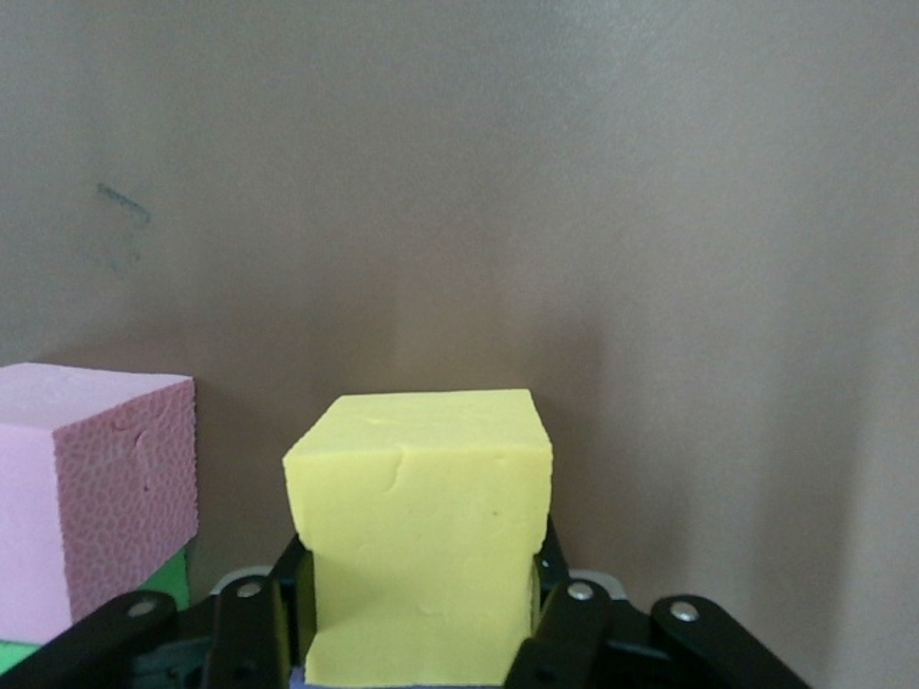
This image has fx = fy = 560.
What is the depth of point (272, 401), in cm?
19.0
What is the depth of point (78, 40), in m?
0.174
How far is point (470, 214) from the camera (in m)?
0.175
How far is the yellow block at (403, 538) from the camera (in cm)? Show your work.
Real size ≈ 5.8 cm
Edge pixels: (301, 540), (543, 536)
Size in pixels = √((543 − 301)² + (540 − 536)²) = 242 px
Depth = focal length × real size ÷ size in pixels = 560 × 5.8 ÷ 242 = 13.4 cm
